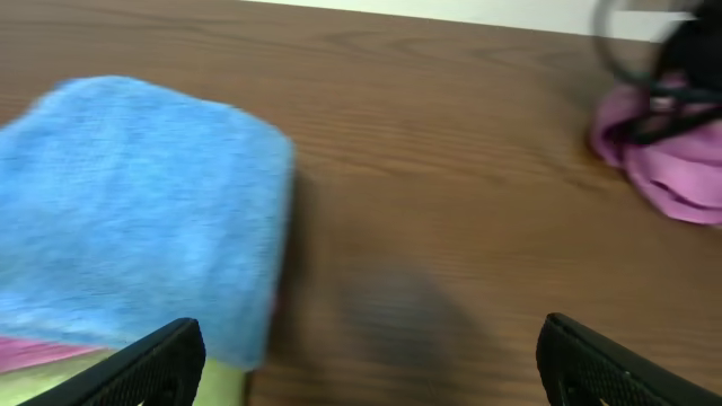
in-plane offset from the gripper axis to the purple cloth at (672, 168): 27.1 cm to the right and 4.0 cm down
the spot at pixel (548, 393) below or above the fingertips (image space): Below
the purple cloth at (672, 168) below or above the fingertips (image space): Above
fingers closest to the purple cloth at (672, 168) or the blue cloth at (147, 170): The blue cloth
